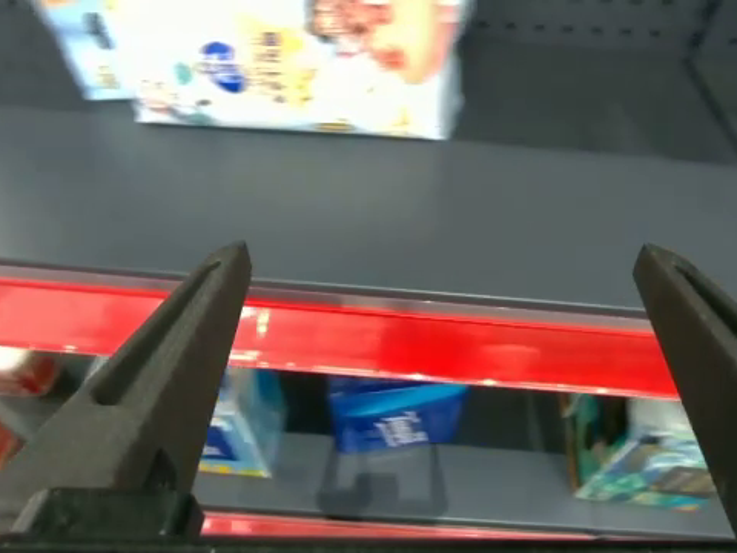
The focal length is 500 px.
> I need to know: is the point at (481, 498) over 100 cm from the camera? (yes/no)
No.
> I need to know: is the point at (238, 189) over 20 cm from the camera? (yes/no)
Yes.
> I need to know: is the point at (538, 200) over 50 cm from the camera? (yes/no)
No.
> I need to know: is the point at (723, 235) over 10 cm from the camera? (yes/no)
Yes.
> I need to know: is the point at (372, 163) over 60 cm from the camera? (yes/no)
No.
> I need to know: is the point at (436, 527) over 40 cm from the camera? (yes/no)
Yes.
